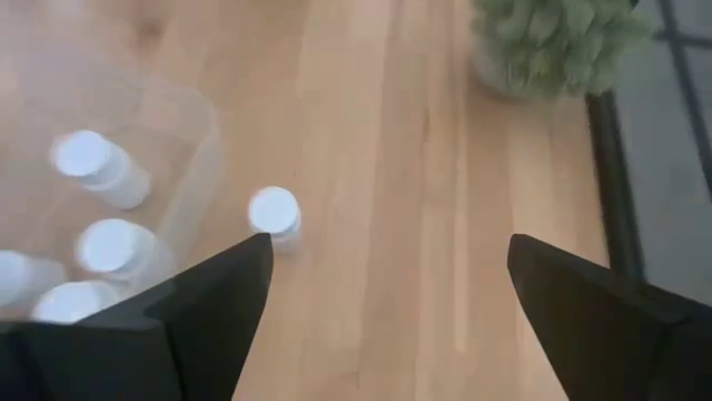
How far away does the loose bottle sit from the point where this was shot? Answer in a sentence.
It's 26.2 cm away.
Confirm or deny: the loose bottle is wider than 1.6 cm. (Y/N)
Y
What is the depth value of the plant? Tell me briefly.
28.9 cm or so.
